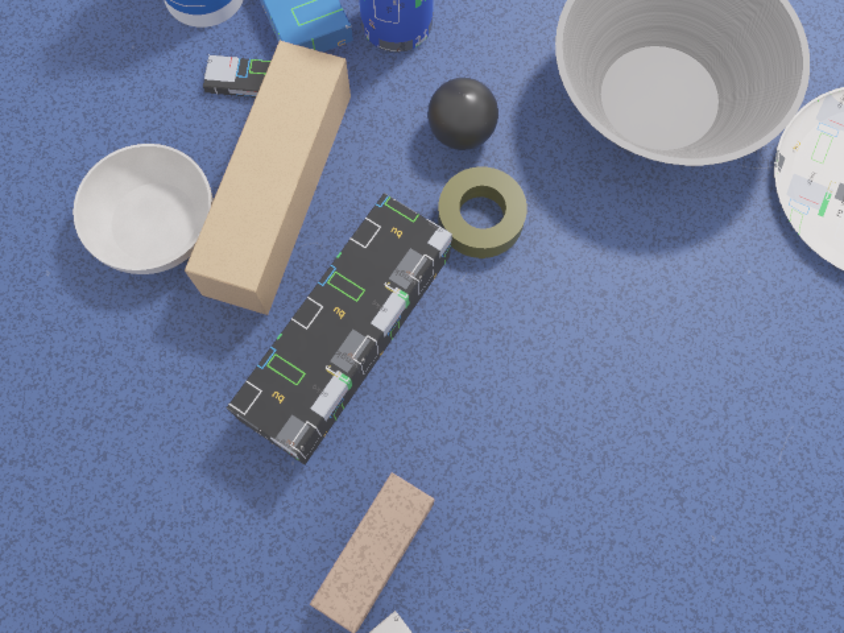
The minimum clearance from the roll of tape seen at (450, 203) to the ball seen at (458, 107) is 0.014 m.
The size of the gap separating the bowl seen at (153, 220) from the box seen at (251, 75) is 0.063 m.
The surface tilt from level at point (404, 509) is 0 deg.
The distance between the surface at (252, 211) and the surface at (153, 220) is 0.091 m.
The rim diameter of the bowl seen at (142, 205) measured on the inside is 0.088 m.
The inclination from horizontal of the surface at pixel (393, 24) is 90 deg.
